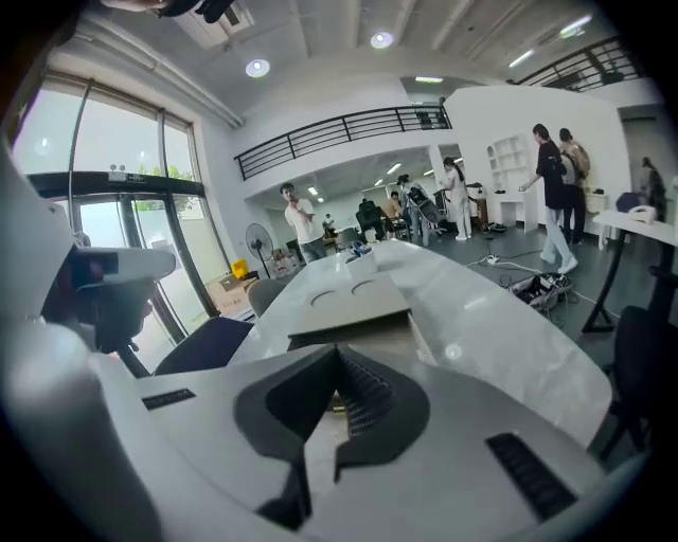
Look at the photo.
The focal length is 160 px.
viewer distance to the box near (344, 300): 35.0 centimeters
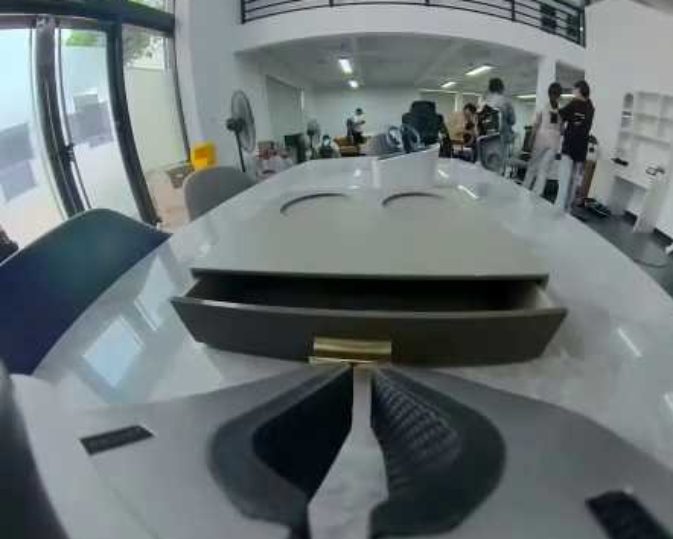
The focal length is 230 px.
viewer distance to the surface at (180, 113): 233.5 centimeters
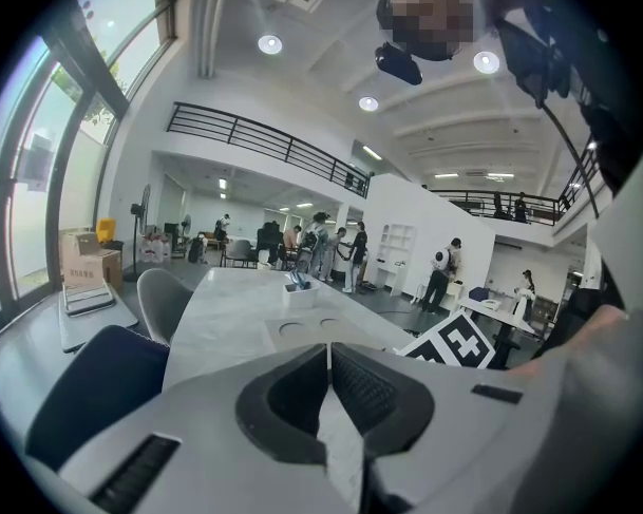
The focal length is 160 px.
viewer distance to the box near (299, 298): 54.7 centimeters
